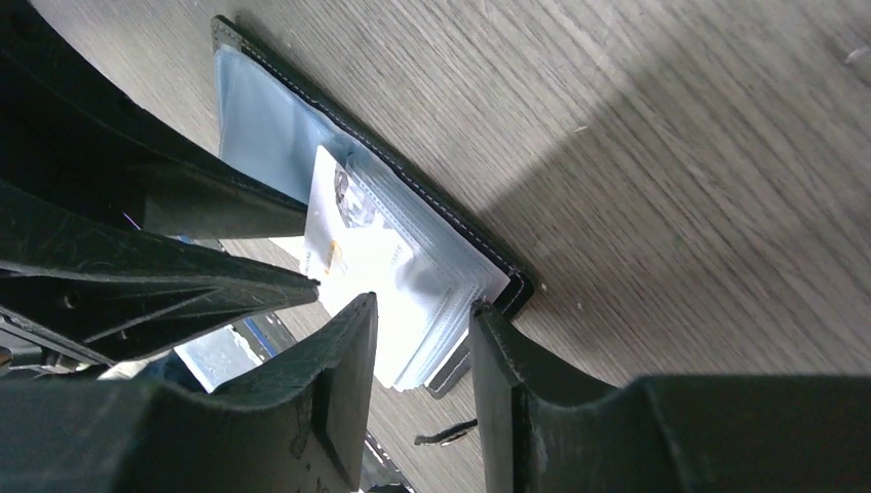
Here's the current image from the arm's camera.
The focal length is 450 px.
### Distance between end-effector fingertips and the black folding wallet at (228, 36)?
about 13 centimeters

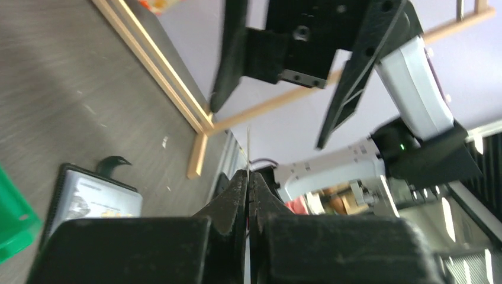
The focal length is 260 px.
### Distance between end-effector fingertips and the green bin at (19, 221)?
about 17 centimeters

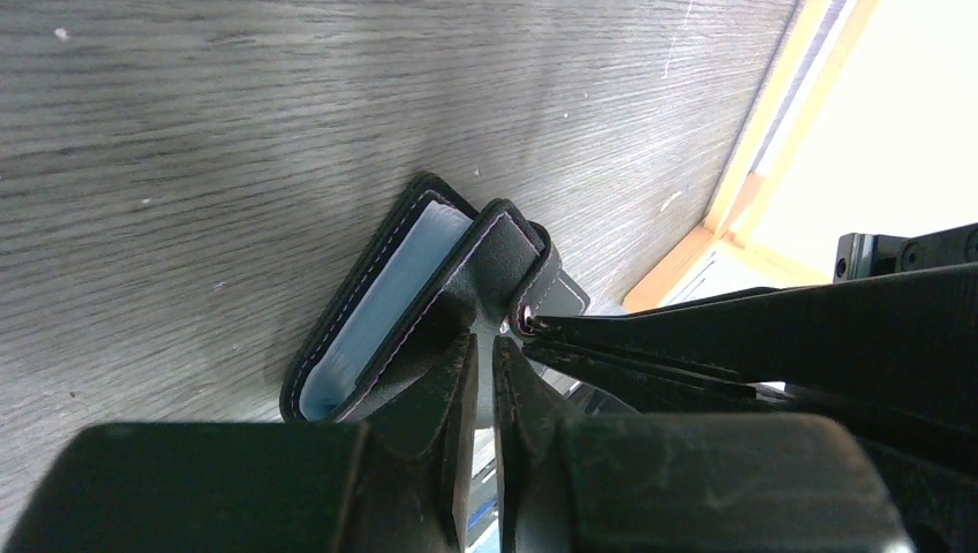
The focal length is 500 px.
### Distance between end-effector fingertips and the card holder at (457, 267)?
about 4 centimeters

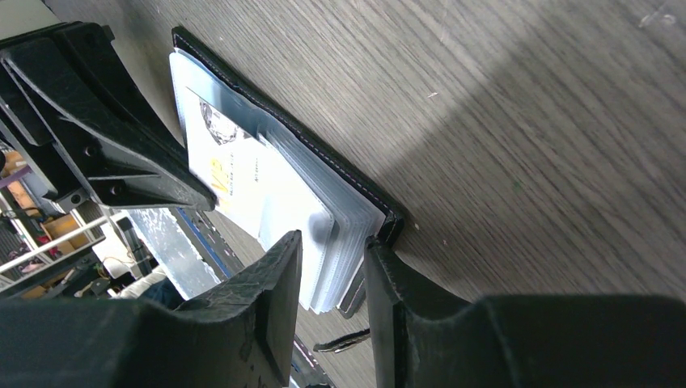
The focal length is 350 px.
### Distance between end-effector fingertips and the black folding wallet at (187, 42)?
about 12 centimeters

